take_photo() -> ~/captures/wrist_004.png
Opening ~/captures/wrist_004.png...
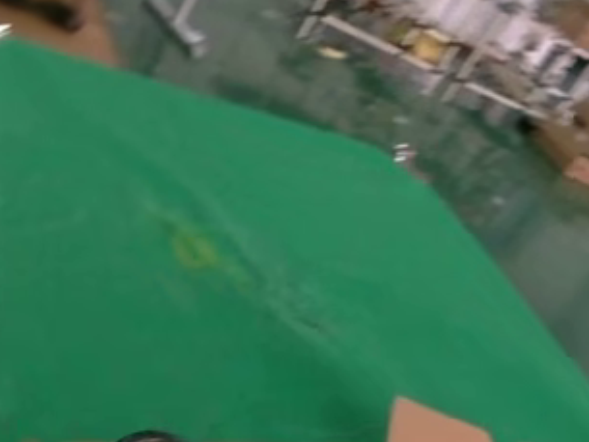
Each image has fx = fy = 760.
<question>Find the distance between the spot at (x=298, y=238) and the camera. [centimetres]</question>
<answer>68.6</answer>
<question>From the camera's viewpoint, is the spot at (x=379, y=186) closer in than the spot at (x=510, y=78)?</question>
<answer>Yes.</answer>
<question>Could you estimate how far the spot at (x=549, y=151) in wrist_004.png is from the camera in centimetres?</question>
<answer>491.3</answer>
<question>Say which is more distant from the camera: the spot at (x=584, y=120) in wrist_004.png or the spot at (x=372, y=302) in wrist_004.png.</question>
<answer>spot at (x=584, y=120) in wrist_004.png</answer>
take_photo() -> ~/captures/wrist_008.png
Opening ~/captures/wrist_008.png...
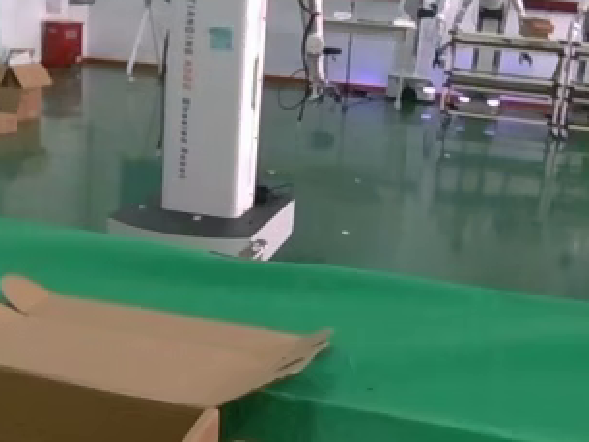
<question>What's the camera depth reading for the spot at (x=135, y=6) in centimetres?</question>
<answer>695.9</answer>
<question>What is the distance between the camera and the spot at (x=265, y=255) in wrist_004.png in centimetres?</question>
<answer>63.3</answer>
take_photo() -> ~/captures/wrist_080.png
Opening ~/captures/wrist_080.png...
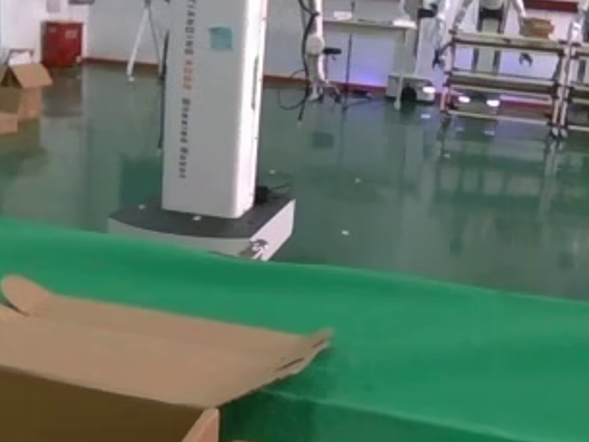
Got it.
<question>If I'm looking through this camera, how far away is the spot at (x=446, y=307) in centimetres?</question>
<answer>72.6</answer>
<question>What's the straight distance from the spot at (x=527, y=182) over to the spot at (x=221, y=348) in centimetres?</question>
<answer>420.1</answer>
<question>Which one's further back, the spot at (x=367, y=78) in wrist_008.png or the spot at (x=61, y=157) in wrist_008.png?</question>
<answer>spot at (x=367, y=78) in wrist_008.png</answer>
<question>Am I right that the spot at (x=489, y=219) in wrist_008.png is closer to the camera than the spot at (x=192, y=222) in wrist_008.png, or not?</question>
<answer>No.</answer>
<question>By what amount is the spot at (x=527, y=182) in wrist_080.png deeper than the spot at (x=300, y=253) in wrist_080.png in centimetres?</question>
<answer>135.7</answer>
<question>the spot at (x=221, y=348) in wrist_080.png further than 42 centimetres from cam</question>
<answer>Yes.</answer>
